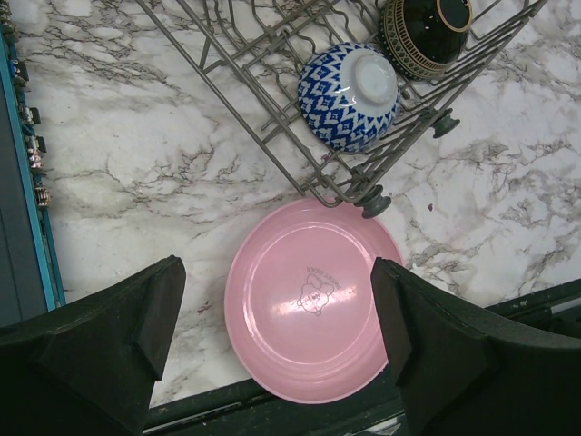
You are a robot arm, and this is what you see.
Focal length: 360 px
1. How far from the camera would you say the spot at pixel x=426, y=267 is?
17.0 inches
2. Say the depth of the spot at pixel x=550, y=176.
20.9 inches
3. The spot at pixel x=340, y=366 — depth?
14.5 inches
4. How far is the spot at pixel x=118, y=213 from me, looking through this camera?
12.2 inches
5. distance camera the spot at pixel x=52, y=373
2.7 inches
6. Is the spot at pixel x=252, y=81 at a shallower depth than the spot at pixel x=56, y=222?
Nope
